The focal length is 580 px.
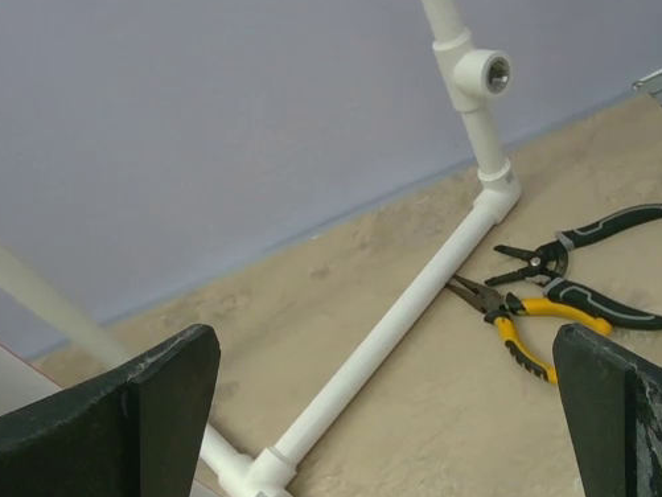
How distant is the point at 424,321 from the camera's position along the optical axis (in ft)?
1.724

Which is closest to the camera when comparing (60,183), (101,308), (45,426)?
(45,426)

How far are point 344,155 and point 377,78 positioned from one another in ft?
0.325

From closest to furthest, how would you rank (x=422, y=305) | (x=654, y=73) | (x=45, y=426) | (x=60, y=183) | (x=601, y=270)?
(x=45, y=426)
(x=601, y=270)
(x=422, y=305)
(x=654, y=73)
(x=60, y=183)

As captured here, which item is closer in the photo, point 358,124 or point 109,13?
point 109,13

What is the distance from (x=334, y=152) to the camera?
682mm

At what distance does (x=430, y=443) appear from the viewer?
43.8cm

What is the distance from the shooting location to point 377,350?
0.503 meters

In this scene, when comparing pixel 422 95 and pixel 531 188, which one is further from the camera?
pixel 422 95

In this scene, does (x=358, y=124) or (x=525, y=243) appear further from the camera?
(x=358, y=124)

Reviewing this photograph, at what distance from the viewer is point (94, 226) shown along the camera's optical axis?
740mm

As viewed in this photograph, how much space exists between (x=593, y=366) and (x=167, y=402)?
93 millimetres

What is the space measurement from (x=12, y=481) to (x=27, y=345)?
889 millimetres

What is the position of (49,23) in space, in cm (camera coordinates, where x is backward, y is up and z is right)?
(-59.1, 21.6, -26.9)

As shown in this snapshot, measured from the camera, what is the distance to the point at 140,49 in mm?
606

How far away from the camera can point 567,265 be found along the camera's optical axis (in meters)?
0.480

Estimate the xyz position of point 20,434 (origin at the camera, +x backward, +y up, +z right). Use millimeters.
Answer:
(-84, -26, -43)

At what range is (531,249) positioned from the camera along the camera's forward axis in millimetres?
519

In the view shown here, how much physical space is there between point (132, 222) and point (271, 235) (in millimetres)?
169

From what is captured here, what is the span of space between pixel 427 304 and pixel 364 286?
0.093 meters

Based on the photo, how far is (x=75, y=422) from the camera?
0.090m

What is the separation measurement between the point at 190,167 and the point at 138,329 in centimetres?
22.7

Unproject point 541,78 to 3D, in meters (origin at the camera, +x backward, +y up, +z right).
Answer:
(-0.625, 0.189, 0.234)
